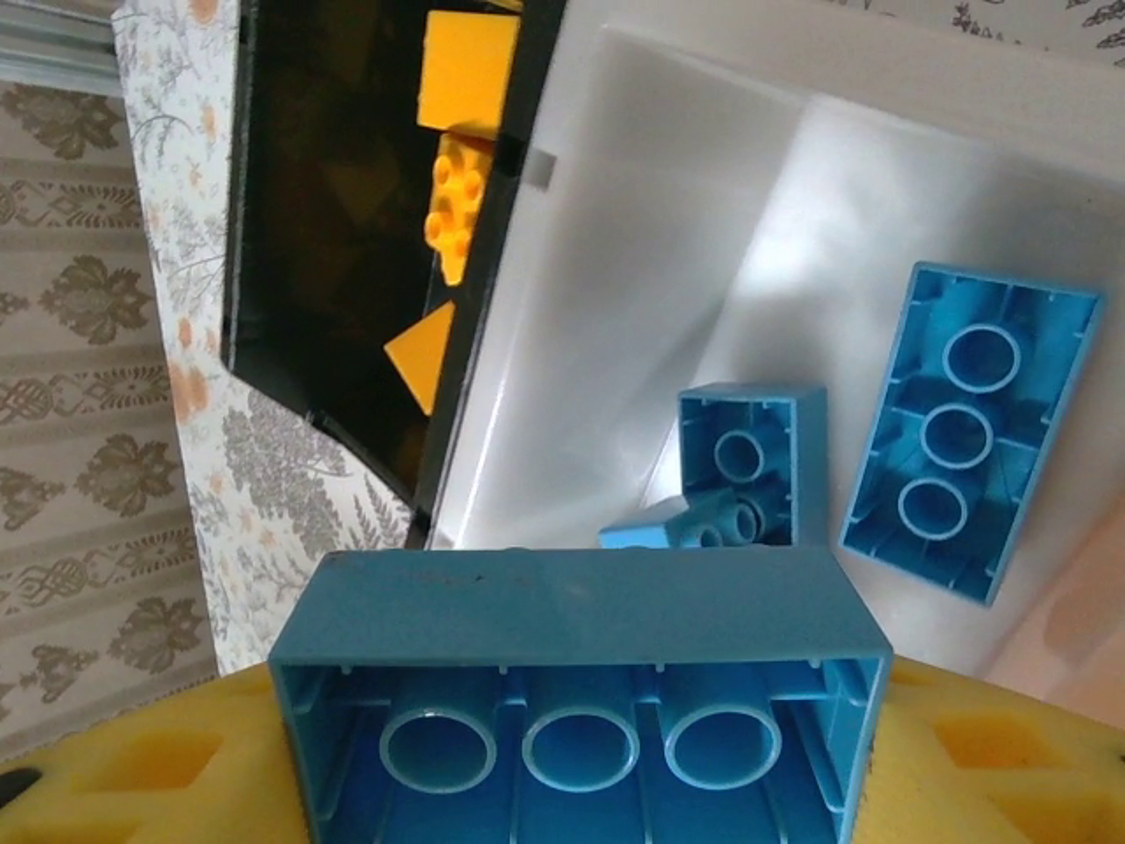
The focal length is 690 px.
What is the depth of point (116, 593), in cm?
55.9
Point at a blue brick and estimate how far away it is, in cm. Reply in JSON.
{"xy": [990, 347], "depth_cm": 13.1}
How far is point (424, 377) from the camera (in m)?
0.240
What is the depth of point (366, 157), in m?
0.219
